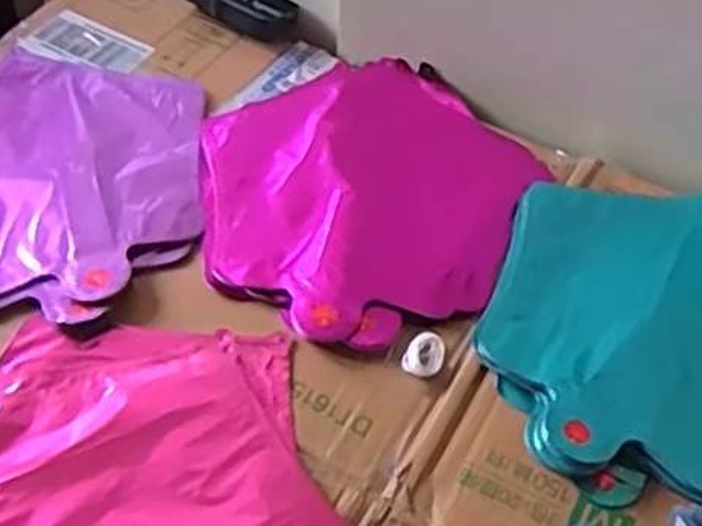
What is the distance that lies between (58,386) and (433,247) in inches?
10.26

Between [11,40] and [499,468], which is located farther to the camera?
[11,40]

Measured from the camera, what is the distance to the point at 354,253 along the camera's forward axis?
61.7cm

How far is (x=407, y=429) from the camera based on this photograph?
1.805 ft

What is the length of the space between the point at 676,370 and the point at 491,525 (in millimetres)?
161

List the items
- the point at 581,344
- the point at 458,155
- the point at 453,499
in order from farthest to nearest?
the point at 458,155 → the point at 581,344 → the point at 453,499

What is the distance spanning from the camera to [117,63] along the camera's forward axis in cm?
76.7

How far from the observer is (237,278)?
1.986 ft

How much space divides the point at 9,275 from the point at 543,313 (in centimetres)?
34.9

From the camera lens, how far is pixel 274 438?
53.2 cm

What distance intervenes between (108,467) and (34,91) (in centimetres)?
35.9

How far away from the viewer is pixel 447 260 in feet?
2.032

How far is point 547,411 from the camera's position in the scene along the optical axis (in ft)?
1.767

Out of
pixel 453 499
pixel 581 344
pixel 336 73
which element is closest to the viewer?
pixel 453 499

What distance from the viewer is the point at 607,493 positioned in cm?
52.4

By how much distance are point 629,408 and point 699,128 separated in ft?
0.808

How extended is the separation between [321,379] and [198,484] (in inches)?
4.03

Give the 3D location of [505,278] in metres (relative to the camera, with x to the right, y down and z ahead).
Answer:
(0.103, 0.011, 0.613)

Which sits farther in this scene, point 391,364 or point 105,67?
point 105,67

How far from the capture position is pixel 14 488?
0.506 metres

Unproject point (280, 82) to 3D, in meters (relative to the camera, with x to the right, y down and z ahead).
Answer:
(-0.058, -0.148, 0.751)

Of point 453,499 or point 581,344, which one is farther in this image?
point 581,344

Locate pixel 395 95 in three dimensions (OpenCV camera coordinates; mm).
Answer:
(35, -134, 733)
